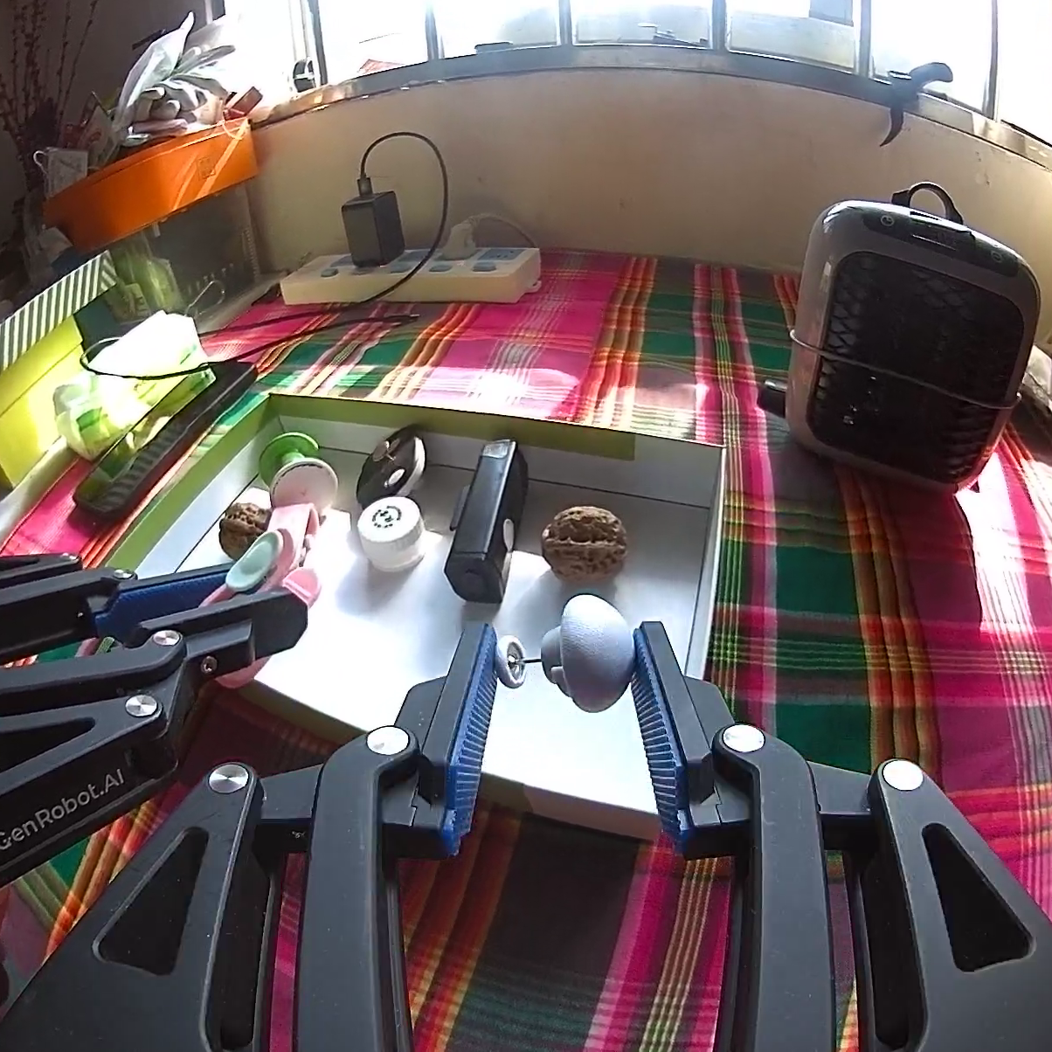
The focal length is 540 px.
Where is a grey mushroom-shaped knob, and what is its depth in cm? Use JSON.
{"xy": [593, 655], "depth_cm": 10.4}
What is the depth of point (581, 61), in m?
0.36
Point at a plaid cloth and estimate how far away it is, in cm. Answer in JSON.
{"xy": [912, 616], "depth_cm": 18.2}
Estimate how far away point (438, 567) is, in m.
0.21
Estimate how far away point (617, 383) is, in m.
0.31
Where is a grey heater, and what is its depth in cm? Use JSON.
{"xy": [912, 345], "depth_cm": 18.7}
